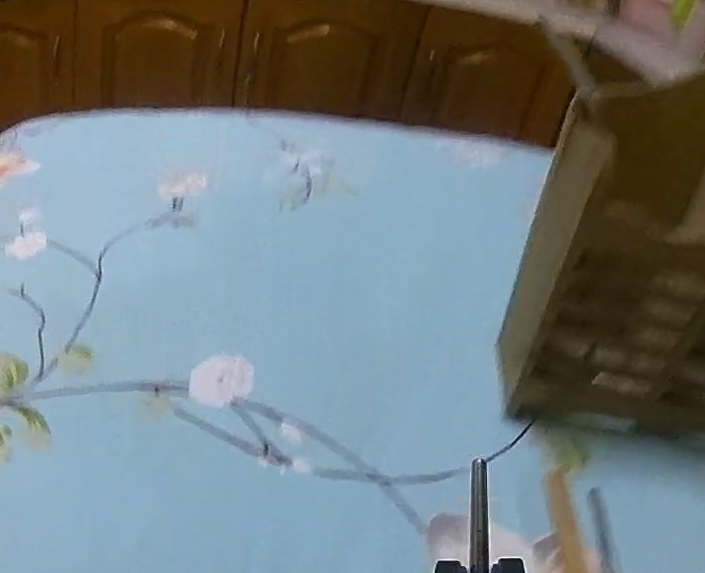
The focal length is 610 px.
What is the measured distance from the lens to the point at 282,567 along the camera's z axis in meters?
0.201

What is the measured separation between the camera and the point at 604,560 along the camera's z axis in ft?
0.701

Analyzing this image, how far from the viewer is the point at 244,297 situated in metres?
0.322

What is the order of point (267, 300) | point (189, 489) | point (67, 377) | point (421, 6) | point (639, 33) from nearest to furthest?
1. point (189, 489)
2. point (67, 377)
3. point (267, 300)
4. point (421, 6)
5. point (639, 33)

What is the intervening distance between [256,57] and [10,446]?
42.59 inches

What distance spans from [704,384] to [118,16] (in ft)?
3.956

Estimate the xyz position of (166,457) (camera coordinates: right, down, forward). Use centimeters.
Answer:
(-7.8, 6.5, 23.4)

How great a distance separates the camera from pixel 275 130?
502mm

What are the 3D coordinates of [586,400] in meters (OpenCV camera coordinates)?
(0.108, 0.052, 0.265)

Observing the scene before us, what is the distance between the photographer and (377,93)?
124.1 centimetres

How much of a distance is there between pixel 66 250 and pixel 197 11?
932 mm

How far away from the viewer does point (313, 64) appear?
1194 mm

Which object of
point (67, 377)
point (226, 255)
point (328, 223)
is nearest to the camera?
point (67, 377)

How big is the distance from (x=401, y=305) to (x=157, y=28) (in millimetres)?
1036

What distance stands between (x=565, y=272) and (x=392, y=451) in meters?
0.103

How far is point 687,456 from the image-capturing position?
267 millimetres

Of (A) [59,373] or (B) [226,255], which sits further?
(B) [226,255]

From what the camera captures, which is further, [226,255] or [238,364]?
[226,255]

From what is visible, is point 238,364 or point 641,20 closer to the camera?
point 238,364

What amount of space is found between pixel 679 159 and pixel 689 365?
3.86 inches

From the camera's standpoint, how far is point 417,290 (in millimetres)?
345

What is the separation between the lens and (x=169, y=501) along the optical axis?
217 mm

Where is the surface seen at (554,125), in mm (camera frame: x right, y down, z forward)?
(436, -380, 1302)
